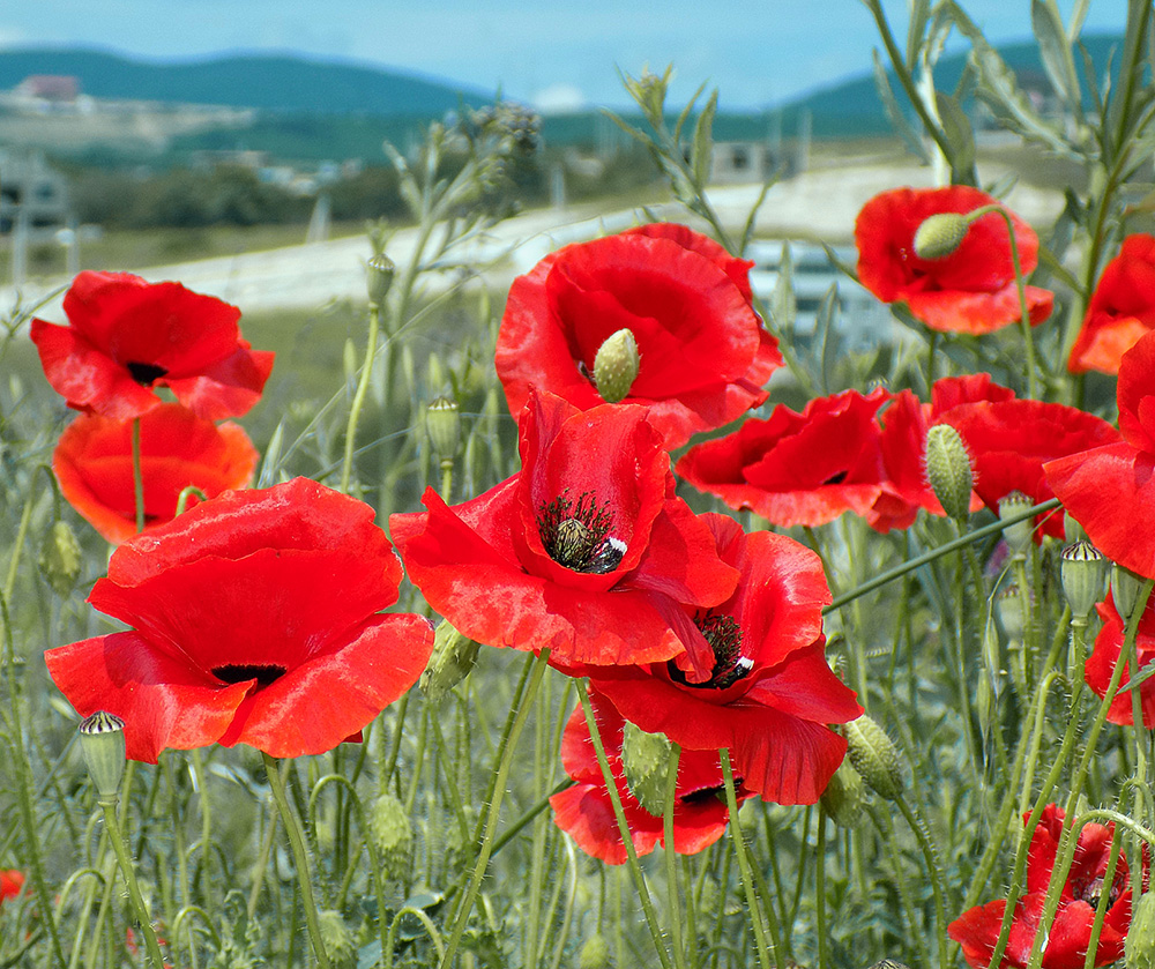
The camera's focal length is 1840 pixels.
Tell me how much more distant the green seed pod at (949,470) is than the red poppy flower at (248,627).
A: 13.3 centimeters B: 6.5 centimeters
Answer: B
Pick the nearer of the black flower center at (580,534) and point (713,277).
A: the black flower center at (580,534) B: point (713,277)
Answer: A
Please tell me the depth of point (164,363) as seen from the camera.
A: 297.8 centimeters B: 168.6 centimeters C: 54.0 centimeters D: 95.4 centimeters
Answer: C
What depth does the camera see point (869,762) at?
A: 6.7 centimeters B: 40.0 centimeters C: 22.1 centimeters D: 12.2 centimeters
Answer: B
